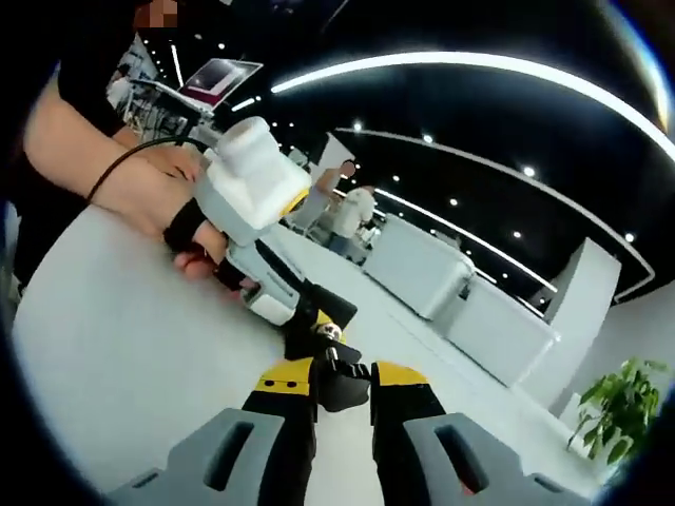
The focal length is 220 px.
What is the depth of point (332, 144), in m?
4.403
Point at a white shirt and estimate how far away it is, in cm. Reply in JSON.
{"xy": [357, 208], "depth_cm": 302.7}
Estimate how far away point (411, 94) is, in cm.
240.0
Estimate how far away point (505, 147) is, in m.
2.121
